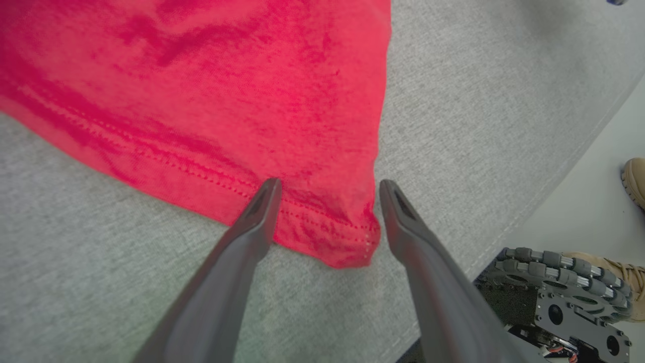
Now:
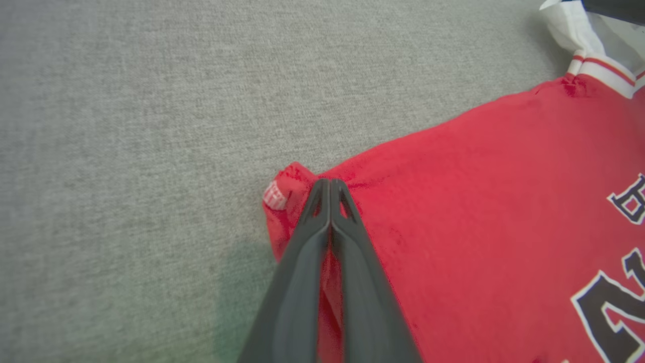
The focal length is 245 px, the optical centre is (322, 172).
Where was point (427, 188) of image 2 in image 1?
out of view
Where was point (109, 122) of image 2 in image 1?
out of view
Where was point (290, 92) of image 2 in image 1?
out of view
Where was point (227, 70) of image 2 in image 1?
out of view
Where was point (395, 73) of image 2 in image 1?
out of view
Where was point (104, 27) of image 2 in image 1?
out of view
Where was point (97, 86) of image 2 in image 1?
out of view
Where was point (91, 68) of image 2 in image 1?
out of view
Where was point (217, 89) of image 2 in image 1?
out of view
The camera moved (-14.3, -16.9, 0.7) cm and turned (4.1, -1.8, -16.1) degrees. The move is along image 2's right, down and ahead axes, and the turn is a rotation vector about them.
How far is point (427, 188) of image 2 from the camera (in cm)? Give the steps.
Same point in image 1: out of view, so can't triangulate
Estimated depth ≈ 11.9 cm
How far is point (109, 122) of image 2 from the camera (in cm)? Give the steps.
Same point in image 1: out of view, so can't triangulate
Estimated depth ≈ 9.5 cm
